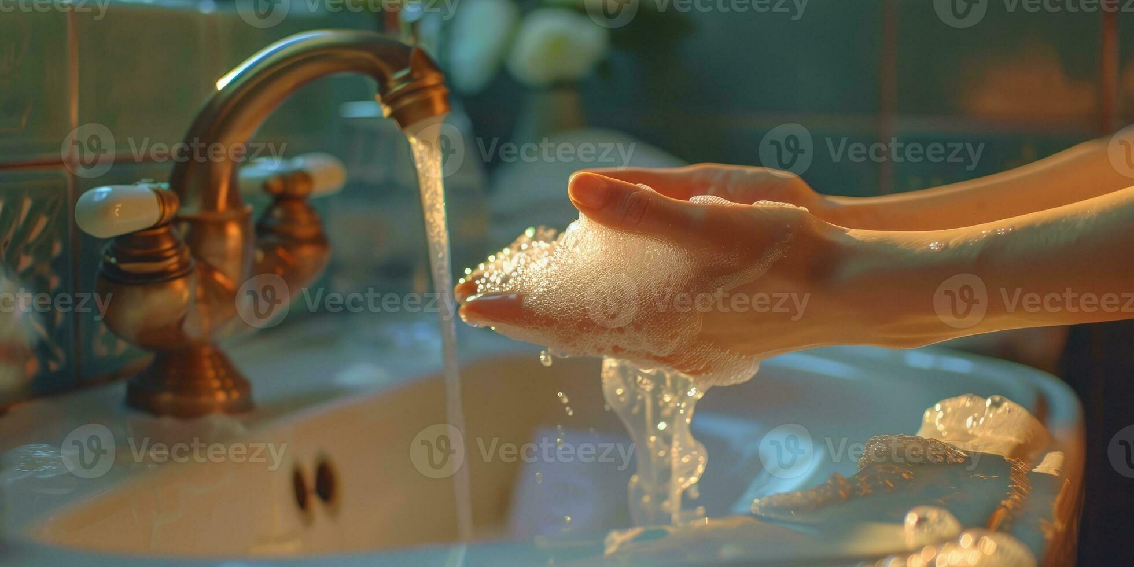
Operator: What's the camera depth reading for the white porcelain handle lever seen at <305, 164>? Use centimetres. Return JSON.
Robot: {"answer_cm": 74.3}
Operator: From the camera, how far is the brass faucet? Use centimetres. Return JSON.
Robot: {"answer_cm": 66.2}
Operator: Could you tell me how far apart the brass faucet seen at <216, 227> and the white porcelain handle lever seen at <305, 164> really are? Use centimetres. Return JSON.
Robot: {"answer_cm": 9.3}
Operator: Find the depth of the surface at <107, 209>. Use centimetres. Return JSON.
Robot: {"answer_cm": 60.4}
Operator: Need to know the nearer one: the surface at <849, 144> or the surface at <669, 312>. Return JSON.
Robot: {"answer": "surface at <669, 312>"}
